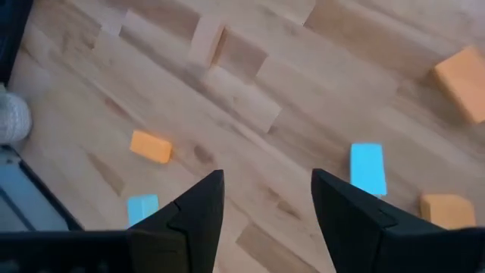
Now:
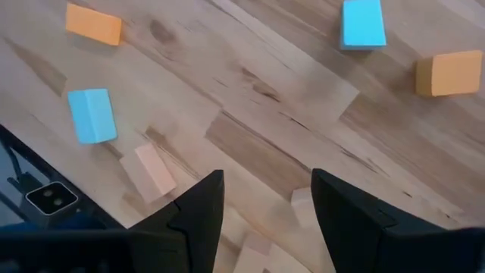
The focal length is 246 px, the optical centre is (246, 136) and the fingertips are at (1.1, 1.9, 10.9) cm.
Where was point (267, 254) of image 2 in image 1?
out of view
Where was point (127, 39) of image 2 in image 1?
[176, 158]
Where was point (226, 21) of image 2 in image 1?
[255, 150]
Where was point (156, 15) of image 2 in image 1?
[200, 142]
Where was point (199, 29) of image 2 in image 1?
[231, 154]
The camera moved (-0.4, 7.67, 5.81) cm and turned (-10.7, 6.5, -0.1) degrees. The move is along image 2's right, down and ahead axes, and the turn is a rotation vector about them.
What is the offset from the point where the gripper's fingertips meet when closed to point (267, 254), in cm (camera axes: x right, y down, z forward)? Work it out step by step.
Match in image 1: out of view, so can't triangulate
Depth by eye: about 26.2 cm
Right of the camera = (x - centre x) * depth / focal length = (267 - 246) * 26.2 / 246 = 2.2 cm
Down from the camera = (y - centre y) * depth / focal length = (254 - 136) * 26.2 / 246 = 12.6 cm
Offset = (right, down, depth) - fingertips = (2.2, 12.6, 26.2) - (1.1, 1.9, 10.9) = (1.1, 10.7, 15.3) cm
Between the fingers? no
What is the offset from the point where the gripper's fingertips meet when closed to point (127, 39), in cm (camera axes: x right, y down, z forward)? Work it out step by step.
Match in image 1: (176, 158)
Lens distortion: small
With the camera's turn undone = (176, 158) rotated by (10.7, -6.5, 0.1) degrees = (145, 112)
Disparity in y = 112 - 39 = 73 px
Pixels from centre = 112 - 136 = -24 px
Depth = (focal length * move down - pixels from centre * move ahead) / disparity = (246 * 7.67 - (-24) * 5.81) / 73 = (1886.82 - (-139.44)) / 73 = 2026.26 / 73 = 27.8 cm
Right of the camera: about -13.6 cm
Down from the camera: about -11.1 cm
Offset = (right, down, depth) - fingertips = (-13.6, -11.1, 27.8) - (1.1, 1.9, 10.9) = (-14.7, -13.0, 16.9) cm
Between the fingers? no
